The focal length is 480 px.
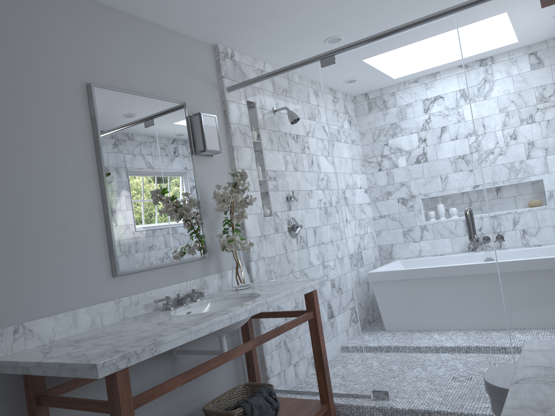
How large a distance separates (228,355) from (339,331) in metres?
4.02

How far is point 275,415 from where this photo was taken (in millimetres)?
2475

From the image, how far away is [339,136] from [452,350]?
364 centimetres

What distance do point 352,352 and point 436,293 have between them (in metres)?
1.20

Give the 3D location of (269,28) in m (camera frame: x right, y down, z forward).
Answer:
(-0.06, -1.21, 3.23)

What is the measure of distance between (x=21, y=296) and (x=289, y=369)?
415cm

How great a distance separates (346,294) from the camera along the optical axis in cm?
614

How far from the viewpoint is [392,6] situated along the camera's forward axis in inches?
125

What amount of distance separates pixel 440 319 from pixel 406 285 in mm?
546

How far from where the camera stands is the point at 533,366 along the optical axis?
123 centimetres

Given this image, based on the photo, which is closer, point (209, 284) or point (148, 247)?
point (148, 247)

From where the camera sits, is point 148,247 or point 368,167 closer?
point 148,247

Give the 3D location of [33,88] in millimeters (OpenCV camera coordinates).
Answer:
(-1102, -540, 2174)

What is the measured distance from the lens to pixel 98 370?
1.52m

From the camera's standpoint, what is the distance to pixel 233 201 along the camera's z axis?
112 inches

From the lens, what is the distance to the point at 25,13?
220 cm

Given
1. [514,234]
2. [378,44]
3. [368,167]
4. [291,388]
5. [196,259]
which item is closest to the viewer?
[196,259]

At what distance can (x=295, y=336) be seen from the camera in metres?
5.71

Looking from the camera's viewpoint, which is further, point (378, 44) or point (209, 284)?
point (378, 44)

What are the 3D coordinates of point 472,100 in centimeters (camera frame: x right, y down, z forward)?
(281, -155, 691)

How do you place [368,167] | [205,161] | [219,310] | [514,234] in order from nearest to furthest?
[219,310] → [205,161] → [514,234] → [368,167]

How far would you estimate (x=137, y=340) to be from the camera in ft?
5.91

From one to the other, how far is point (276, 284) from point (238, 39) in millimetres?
1709
